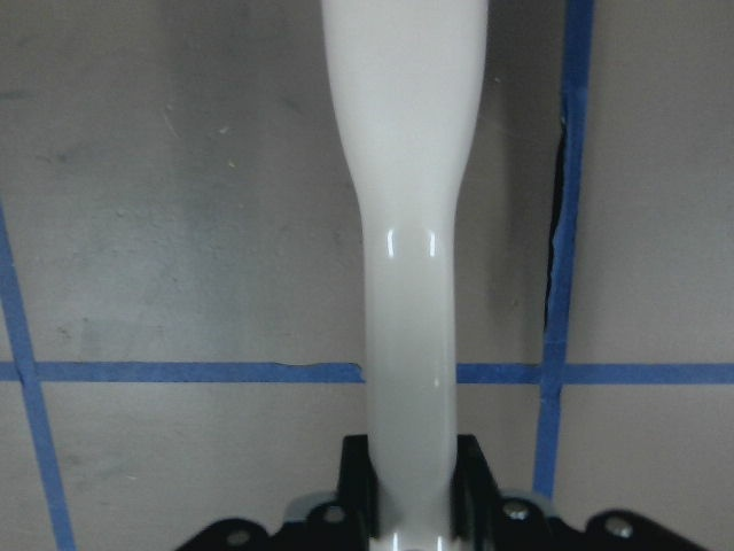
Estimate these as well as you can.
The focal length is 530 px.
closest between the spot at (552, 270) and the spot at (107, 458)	the spot at (552, 270)
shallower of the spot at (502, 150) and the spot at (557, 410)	the spot at (502, 150)
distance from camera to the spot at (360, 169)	12.1 cm
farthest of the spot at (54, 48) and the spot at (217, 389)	the spot at (217, 389)
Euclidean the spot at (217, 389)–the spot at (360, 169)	15.8 cm
